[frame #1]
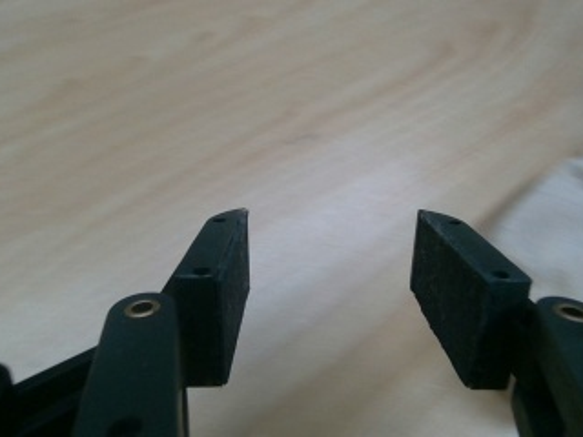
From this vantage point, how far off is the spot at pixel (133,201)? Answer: about 0.189 m
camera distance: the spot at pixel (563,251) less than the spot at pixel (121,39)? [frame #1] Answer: yes
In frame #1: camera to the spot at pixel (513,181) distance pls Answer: about 0.207 m
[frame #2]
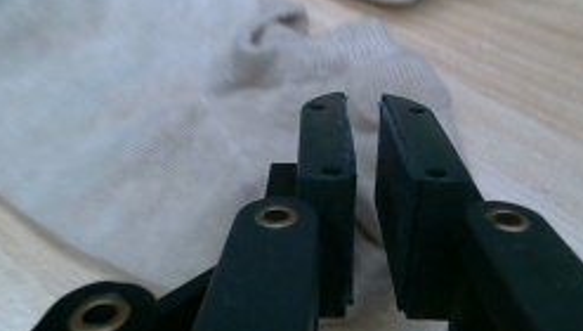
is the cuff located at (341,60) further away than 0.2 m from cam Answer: no
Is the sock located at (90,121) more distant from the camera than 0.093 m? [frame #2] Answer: yes
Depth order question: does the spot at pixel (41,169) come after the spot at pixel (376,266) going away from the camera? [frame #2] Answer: yes
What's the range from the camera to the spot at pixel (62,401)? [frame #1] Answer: about 0.064 m
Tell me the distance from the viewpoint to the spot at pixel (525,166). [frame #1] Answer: about 0.213 m
